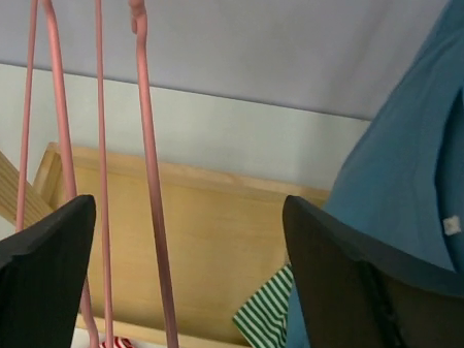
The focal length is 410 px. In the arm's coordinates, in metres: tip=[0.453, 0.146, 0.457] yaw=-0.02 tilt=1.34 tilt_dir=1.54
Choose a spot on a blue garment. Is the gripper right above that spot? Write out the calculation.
Blue garment: at (385, 195)
Where the gripper would land: (182, 312)
Gap right in the picture ≈ 0.182 m
Gap up in the picture ≈ 0.076 m
Picture right, in the arm's axes = (cos(yaw), sin(yaw)) = (cos(-0.02), sin(-0.02)) = (1.000, -0.020)
Picture up, in the arm's axes = (-sin(yaw), cos(yaw)) = (0.020, 1.000)
Move = gap right * picture right + gap up * picture up = 0.182 * (1.000, -0.020) + 0.076 * (0.020, 1.000) = (0.184, 0.072) m
New position = tip + move = (0.453, 0.146) + (0.184, 0.072) = (0.637, 0.218) m
Distance to move = sqrt(0.184^2 + 0.072^2) = 0.198 m
Lined up (within 0.02 m)? 0.198 >= 0.02, so no
